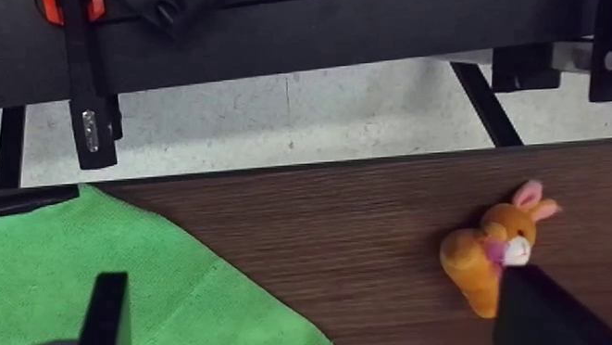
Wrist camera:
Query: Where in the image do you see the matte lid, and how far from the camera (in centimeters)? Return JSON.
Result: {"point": null, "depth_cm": null}
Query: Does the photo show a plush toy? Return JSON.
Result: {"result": true}
